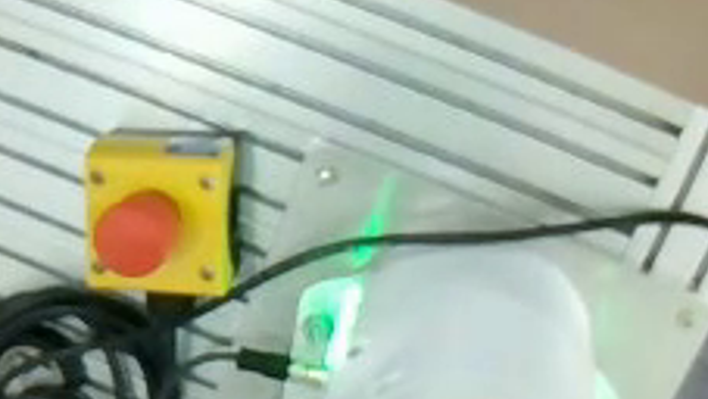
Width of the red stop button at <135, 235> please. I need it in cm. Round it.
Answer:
Roughly 4 cm
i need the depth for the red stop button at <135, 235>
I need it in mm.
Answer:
Roughly 535 mm
